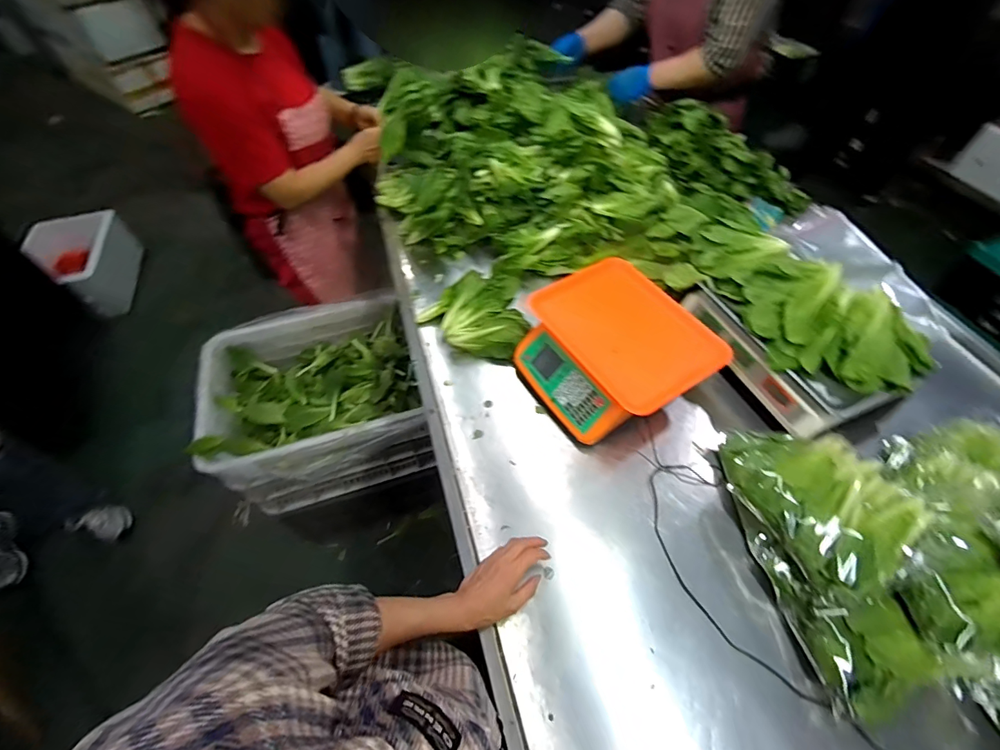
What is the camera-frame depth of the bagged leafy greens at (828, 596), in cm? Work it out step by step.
Opposite edges: (739, 434), (882, 721)
Actual span across the line of sight: about 44.7 cm
Span in the image = sqrt((882 - 739)^2 + (721 - 434)^2) = 321 px
Focal length: about 420 px
Distance = focal length * actual span / span in the image = 420 * 44.7 / 321 = 58.5 cm
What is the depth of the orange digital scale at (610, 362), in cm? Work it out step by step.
Opposite edges: (534, 394), (675, 300)
Actual span across the line of sight: about 31.5 cm
Span in the image = sqrt((675 - 534)^2 + (394 - 300)^2) = 169 px
Distance = focal length * actual span / span in the image = 420 * 31.5 / 169 = 78.3 cm
